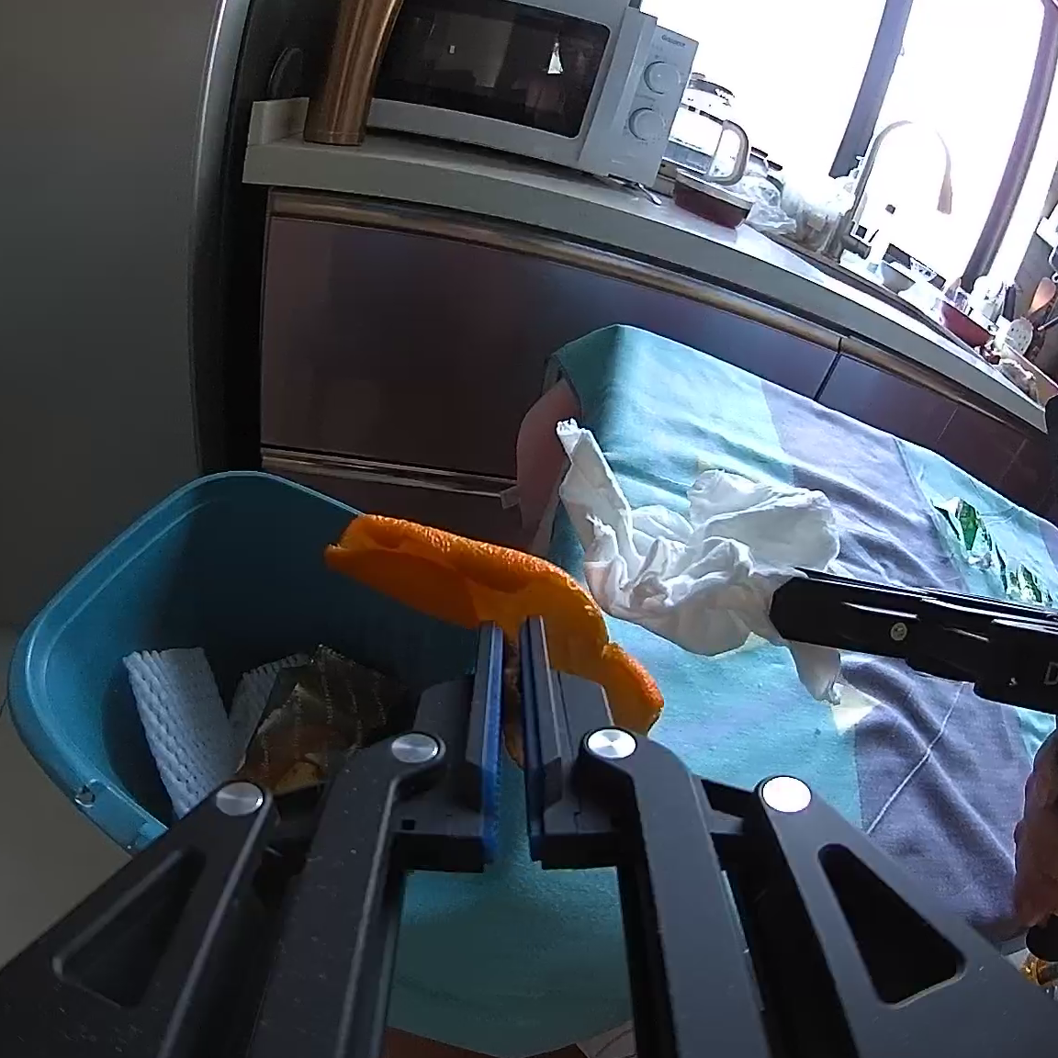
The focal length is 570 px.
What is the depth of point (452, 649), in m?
0.289
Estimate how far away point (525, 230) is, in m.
0.531
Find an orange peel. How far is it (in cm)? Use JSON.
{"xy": [494, 580], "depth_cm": 13.2}
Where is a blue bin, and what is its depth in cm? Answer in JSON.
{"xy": [72, 649], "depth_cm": 20.3}
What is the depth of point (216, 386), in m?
0.560
